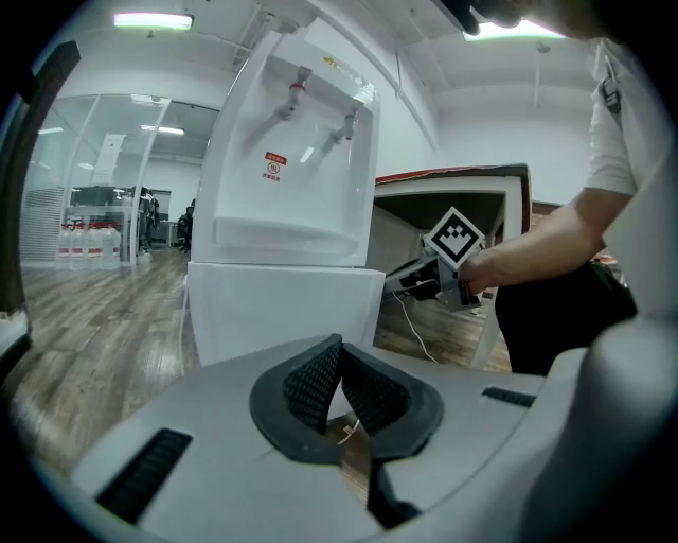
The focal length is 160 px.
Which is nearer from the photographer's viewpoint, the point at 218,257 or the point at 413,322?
the point at 218,257

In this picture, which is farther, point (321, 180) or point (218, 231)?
point (321, 180)

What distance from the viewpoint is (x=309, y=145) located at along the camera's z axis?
9.56 inches

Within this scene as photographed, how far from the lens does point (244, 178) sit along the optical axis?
0.192 metres

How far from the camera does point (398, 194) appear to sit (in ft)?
2.010

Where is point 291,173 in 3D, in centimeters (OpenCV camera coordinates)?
(-7.9, -15.4, 23.6)

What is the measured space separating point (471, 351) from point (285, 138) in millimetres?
1133

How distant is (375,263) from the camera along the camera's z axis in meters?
1.199

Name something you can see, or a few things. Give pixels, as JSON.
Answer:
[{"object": "door", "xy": [281, 309]}]

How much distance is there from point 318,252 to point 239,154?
191mm

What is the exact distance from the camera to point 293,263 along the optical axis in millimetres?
236

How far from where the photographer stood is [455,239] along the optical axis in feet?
0.654

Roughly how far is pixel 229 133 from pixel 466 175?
0.631 m

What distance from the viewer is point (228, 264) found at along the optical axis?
0.178 m

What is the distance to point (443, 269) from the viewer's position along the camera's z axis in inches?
8.56

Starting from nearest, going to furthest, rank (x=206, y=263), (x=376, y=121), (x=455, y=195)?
1. (x=206, y=263)
2. (x=376, y=121)
3. (x=455, y=195)

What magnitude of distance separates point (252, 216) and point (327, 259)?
136mm

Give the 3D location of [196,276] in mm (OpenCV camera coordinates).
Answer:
(-174, 11, 157)
